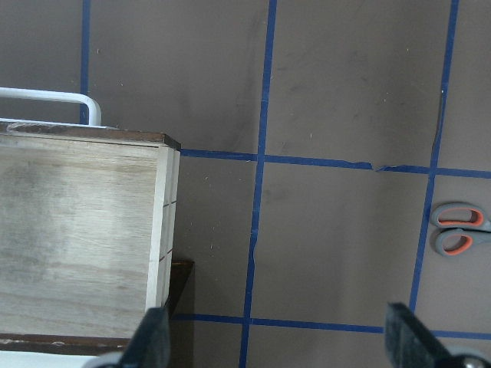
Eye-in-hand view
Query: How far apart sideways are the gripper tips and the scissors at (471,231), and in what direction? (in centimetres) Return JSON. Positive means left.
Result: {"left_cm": -29.7}
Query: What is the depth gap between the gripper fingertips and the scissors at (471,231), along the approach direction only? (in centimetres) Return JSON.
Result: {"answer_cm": 33.4}
